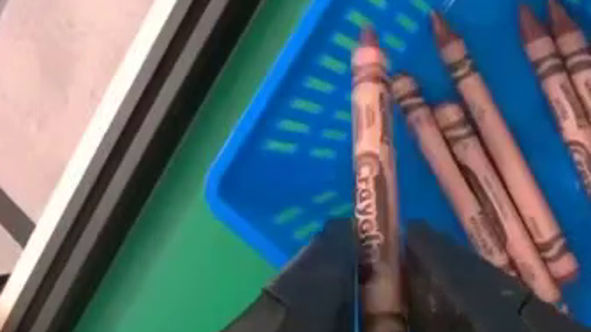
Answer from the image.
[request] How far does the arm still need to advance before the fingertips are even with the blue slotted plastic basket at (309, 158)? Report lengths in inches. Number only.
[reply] 2.8
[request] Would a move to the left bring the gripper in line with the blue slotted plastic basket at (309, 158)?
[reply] yes
